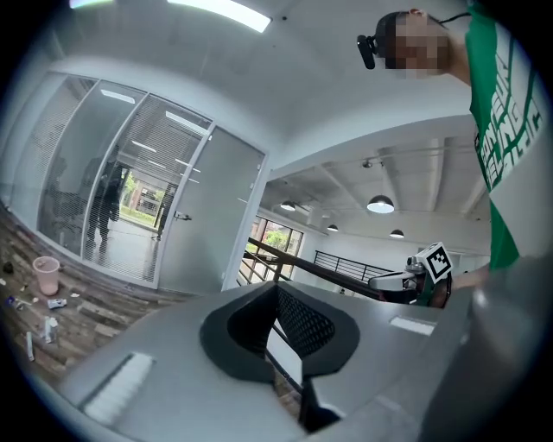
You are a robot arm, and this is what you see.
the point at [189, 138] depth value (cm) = 129
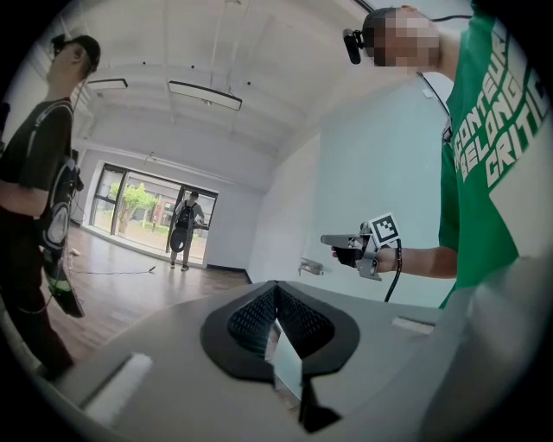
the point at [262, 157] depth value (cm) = 315
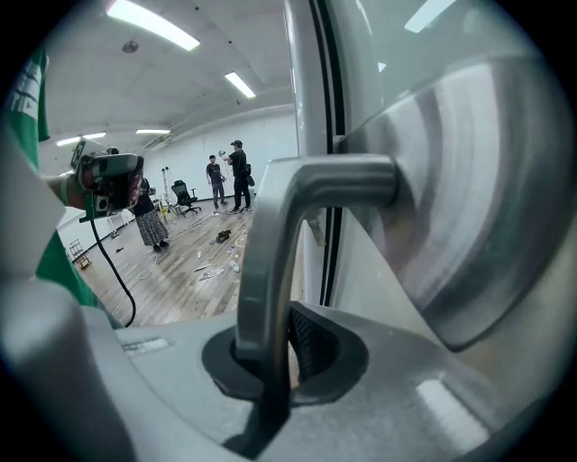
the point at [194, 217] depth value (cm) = 327
